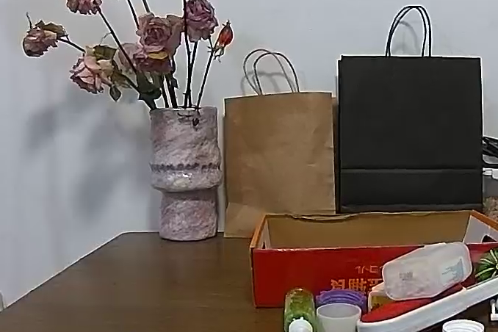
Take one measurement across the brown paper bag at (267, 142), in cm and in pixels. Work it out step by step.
Real size ≈ 20.8 cm
Opposite edges: (223, 143), (333, 142)
Size in the image = √((333 - 223)² + (143 - 142)²) = 110 px
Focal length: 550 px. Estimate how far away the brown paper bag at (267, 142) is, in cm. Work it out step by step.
Distance = focal length × real size / size in the image = 550 × 20.8 / 110 = 104.0 cm
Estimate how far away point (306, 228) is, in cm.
83.2
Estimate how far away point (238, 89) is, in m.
1.032
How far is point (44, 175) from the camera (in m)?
1.066
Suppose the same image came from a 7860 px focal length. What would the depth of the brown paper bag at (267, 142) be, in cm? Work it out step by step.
Distance = focal length × real size / size in the image = 7860 × 20.8 / 110 = 1486.3 cm
